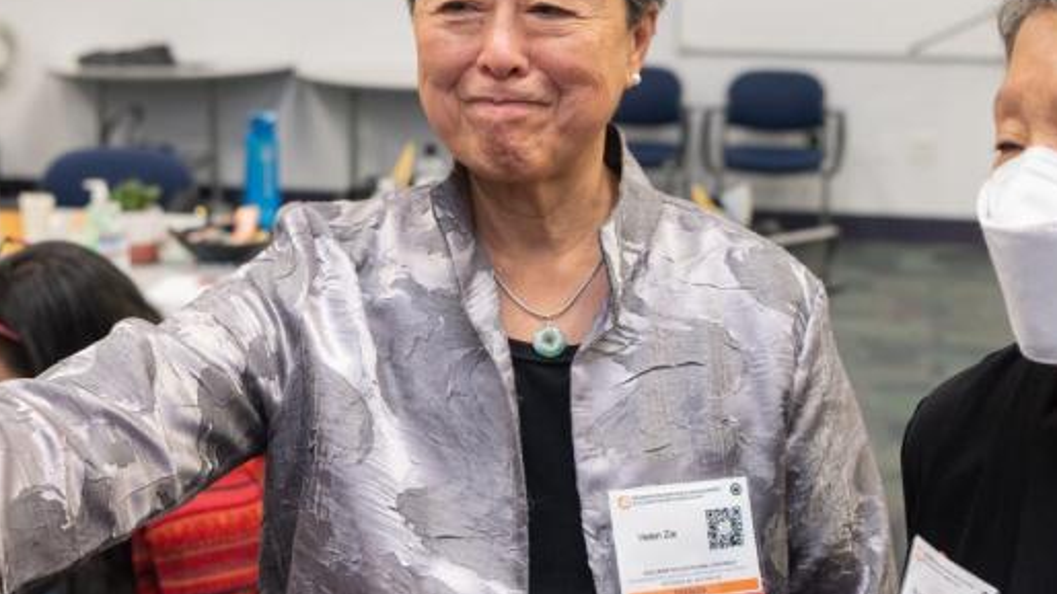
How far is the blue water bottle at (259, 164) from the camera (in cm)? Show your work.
Endpoints: (262, 111), (262, 228)
True span ≈ 37.9 cm
Span in pixels = 228 − 111 = 117 px
Focal length ≈ 1540 px
Depth = focal length × true span / span in pixels = 1540 × 37.9 / 117 = 498.9 cm
